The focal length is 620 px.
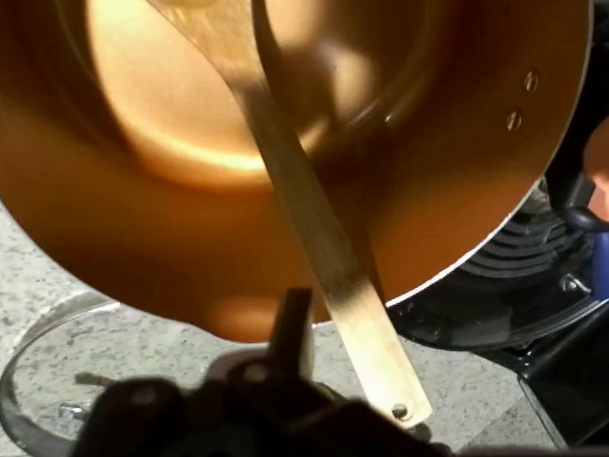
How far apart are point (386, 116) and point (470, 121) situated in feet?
0.22

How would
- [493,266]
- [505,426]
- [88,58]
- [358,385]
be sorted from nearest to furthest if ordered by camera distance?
[88,58]
[493,266]
[358,385]
[505,426]

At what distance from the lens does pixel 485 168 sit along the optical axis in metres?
0.30

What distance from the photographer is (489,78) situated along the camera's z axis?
1.021ft

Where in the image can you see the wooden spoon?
[306,199]

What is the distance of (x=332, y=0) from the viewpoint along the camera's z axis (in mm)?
337

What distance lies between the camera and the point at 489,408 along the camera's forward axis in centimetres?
72.7

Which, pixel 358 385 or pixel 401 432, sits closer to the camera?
pixel 401 432

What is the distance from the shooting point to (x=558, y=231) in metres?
0.48

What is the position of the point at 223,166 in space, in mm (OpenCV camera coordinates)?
(-47, -37, 380)

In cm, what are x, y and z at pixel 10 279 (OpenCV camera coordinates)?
(-20.9, 3.7, 46.8)

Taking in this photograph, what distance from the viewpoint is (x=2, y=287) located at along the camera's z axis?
0.47m

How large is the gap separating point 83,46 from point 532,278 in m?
0.39

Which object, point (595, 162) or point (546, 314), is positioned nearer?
point (595, 162)

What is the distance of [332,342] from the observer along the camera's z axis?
0.59 meters

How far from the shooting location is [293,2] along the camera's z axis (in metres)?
0.33

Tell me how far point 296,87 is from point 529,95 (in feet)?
0.45

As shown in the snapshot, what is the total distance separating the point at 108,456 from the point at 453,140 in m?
0.27
